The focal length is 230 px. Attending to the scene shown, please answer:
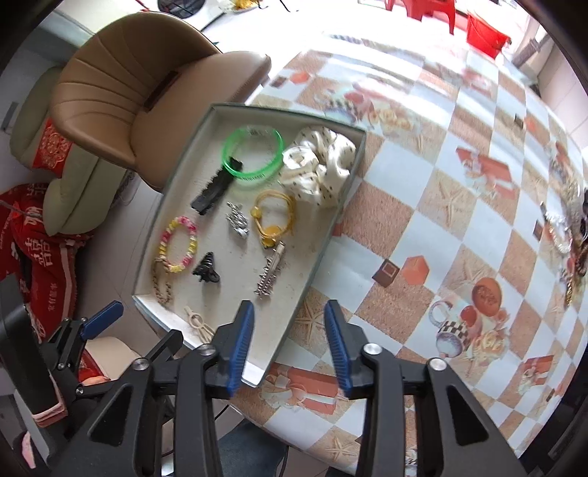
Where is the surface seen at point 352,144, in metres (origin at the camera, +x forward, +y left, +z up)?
(0.189, -0.060, 0.100)

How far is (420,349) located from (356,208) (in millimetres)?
169

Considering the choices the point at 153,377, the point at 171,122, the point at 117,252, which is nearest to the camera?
the point at 153,377

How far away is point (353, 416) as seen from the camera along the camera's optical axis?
205mm

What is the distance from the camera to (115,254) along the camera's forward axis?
1.112 meters

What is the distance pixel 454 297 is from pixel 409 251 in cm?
7.6

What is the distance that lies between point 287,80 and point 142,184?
3.933ft

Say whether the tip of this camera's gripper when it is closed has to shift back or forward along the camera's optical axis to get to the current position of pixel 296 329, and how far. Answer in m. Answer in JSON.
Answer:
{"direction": "forward", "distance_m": 0.105}

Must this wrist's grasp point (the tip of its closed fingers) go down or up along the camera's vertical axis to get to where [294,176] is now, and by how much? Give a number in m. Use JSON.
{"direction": "up", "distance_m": 0.107}

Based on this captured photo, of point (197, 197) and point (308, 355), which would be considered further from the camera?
point (197, 197)

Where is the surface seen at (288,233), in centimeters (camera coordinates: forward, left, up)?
(24.1, 0.0, 1.8)

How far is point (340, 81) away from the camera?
0.805 feet

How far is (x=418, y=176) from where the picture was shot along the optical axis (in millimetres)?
213

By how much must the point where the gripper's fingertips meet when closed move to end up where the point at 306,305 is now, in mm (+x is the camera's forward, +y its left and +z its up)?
(105, -19, -22)

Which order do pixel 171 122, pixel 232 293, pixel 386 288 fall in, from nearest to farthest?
pixel 386 288 → pixel 232 293 → pixel 171 122

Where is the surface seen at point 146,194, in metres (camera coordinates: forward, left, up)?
(1.073, 0.798, 0.320)

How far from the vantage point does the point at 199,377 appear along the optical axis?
0.208 ft

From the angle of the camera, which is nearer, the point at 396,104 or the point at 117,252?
the point at 396,104

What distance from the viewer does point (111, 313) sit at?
6.74 inches

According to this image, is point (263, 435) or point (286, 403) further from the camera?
point (263, 435)

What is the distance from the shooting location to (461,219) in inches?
7.71

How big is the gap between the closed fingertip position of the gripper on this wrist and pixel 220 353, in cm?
5.8

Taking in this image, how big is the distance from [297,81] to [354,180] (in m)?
0.182

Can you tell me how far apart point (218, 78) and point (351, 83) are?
42.8 cm

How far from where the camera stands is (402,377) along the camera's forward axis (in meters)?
0.066

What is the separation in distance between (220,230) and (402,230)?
0.671 feet

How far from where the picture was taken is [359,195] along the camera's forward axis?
0.753 ft
